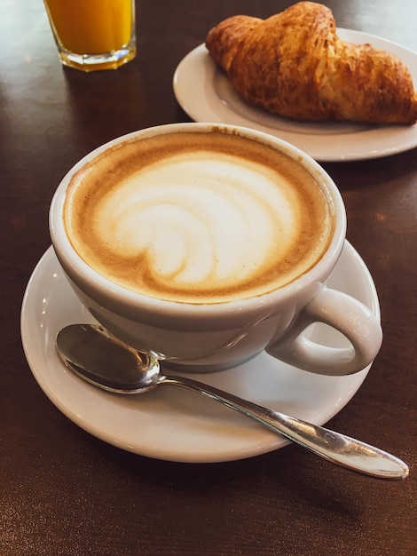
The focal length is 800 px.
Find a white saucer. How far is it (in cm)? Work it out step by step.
Position in the image: (178, 406)
Edges: (32, 371), (354, 393)
Apparent size = sqrt((354 - 32)^2 + (393 - 371)^2) = 323 px
Real size: about 11.7 cm
Distance = focal length * real size / apparent size = 800 * 11.7 / 323 = 29.0 cm
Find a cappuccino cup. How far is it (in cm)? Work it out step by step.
Position in the image: (209, 249)
Edges: (60, 185), (377, 321)
Apparent size = sqrt((377 - 60)^2 + (321 - 185)^2) = 345 px
Real size: about 12.8 cm
Distance = focal length * real size / apparent size = 800 * 12.8 / 345 = 29.7 cm
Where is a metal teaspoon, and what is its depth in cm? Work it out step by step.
Position in the image: (147, 375)
Edges: (57, 340), (405, 473)
Apparent size = sqrt((405 - 57)^2 + (473 - 340)^2) = 373 px
Real size: about 13.7 cm
Distance = focal length * real size / apparent size = 800 * 13.7 / 373 = 29.4 cm
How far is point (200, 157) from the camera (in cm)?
33.9
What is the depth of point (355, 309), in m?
0.276
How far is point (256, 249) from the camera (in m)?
0.295
